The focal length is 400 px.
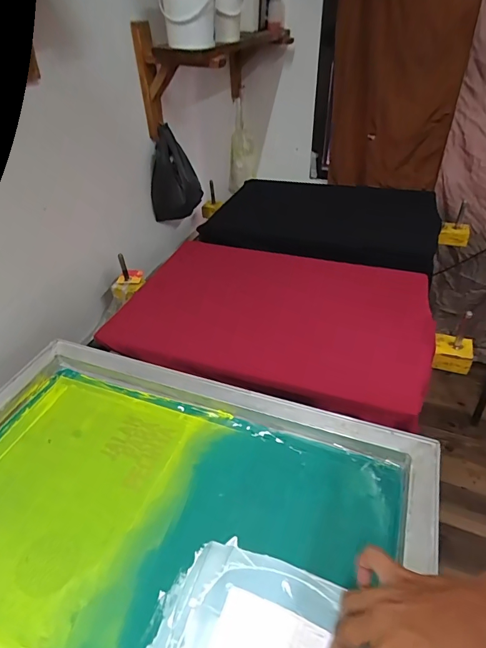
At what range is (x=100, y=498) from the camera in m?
0.528

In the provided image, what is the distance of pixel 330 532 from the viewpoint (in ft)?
1.609

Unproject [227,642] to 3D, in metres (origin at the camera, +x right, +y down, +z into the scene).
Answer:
(-0.016, 0.326, 0.406)

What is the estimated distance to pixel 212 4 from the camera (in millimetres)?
851

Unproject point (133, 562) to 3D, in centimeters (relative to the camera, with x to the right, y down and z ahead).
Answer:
(-12.8, 27.8, 46.3)

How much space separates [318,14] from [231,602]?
150.8 cm

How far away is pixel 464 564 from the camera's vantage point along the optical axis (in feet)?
4.008

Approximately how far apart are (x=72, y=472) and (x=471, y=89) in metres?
1.410

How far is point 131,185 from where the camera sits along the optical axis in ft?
3.529

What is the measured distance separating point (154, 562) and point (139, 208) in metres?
0.900

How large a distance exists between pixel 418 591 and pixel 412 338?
51.3 cm

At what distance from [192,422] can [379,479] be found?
27.9cm

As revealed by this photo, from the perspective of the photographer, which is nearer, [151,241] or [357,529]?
[357,529]

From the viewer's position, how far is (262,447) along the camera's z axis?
572 mm

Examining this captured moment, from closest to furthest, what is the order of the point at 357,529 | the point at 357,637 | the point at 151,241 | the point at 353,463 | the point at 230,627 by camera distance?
the point at 357,637 < the point at 230,627 < the point at 357,529 < the point at 353,463 < the point at 151,241

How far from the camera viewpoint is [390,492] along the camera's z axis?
0.515m

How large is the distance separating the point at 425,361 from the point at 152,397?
0.495 meters

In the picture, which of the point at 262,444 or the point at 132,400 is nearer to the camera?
the point at 262,444

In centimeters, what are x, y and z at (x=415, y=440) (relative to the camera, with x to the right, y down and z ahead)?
(23.7, 16.0, 54.6)

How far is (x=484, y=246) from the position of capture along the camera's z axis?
53.36 inches

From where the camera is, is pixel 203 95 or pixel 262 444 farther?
pixel 203 95

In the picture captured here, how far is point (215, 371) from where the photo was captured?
71.9 cm

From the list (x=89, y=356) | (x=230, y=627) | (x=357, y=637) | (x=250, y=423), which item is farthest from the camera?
(x=89, y=356)
